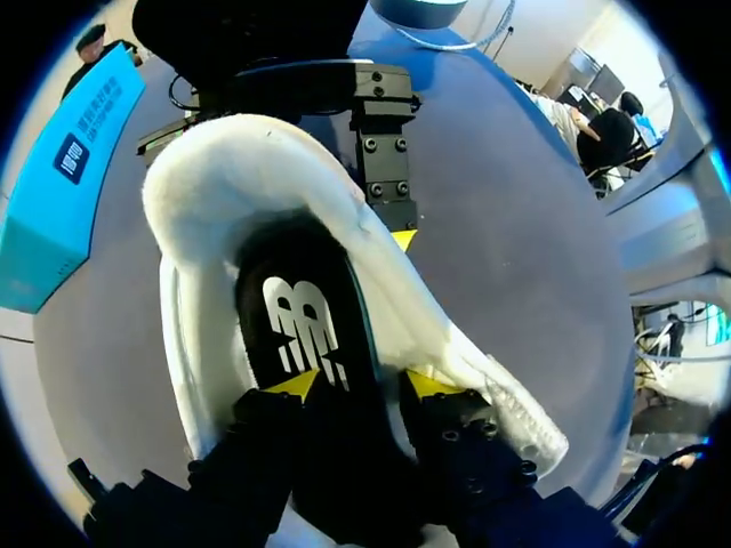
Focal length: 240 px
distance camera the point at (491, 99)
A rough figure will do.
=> The camera is 22 cm from the point at (491, 99).
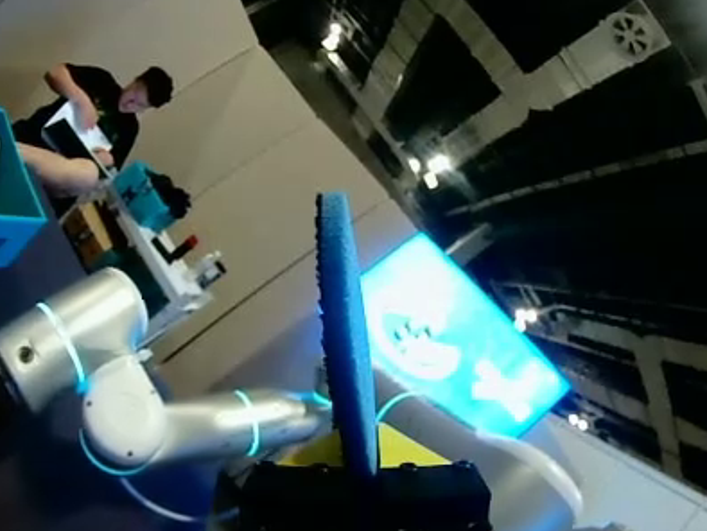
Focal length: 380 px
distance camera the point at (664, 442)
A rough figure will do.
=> The camera is 461 cm from the point at (664, 442).
